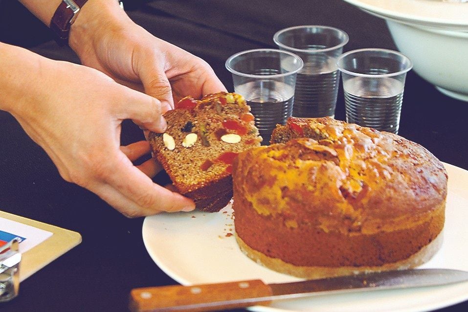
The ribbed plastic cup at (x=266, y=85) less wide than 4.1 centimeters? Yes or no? No
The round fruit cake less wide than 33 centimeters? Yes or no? Yes
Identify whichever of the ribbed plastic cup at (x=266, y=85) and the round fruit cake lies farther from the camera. The ribbed plastic cup
